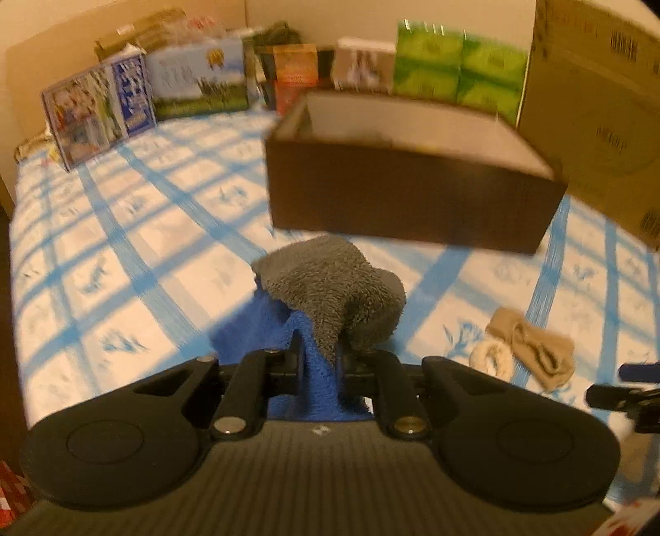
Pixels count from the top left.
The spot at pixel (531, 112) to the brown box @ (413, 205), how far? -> around 39.9 centimeters
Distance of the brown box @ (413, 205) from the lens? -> around 31.1 centimeters
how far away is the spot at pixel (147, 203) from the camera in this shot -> around 41.4 centimeters
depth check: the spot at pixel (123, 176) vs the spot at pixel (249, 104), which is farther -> the spot at pixel (249, 104)
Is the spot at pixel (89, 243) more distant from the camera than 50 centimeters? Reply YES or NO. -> NO
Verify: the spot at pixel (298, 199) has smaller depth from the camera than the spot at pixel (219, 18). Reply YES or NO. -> YES
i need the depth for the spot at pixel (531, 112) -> around 43.6 centimeters
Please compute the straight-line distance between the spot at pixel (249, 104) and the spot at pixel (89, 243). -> around 54.4 centimeters
